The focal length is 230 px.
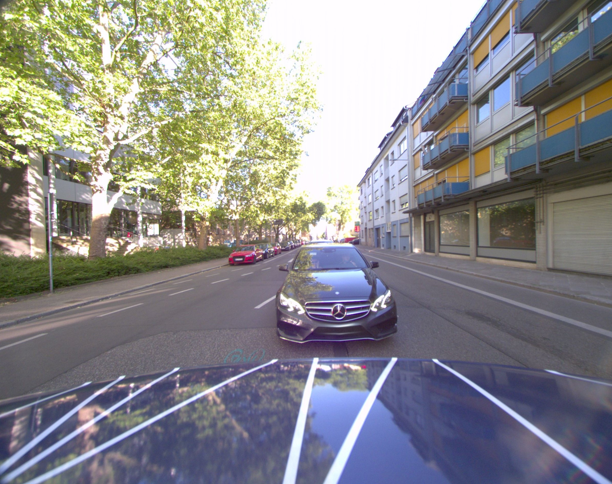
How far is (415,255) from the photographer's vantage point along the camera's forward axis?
19544mm

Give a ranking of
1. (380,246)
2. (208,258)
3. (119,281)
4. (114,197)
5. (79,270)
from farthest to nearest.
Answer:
(380,246) → (208,258) → (114,197) → (119,281) → (79,270)

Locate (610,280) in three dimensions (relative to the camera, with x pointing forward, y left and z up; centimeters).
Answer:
(647, -911, -114)

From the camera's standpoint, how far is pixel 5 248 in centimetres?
1316

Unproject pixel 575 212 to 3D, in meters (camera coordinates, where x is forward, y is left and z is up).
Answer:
(7.44, -9.21, 1.01)

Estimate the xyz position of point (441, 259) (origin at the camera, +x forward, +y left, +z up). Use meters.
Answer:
(15.27, -9.26, -1.17)

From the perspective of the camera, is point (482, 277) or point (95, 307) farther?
point (482, 277)

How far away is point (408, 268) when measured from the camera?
12.6m

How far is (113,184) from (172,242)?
34.2 m

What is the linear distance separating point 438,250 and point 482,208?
509 centimetres

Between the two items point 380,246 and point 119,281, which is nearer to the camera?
point 119,281

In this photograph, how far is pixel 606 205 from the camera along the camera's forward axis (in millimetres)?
6555

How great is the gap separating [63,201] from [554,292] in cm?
3162

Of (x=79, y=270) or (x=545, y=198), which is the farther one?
(x=79, y=270)

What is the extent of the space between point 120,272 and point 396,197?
24.1 m

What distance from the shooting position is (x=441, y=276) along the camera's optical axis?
9724 millimetres

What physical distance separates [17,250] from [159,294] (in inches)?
480

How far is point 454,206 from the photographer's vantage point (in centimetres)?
1428

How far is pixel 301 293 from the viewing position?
348 cm

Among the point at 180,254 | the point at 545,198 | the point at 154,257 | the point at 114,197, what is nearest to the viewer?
the point at 545,198

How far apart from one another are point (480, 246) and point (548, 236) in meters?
4.05

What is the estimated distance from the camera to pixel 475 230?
12.4 meters

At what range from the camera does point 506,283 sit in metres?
7.60
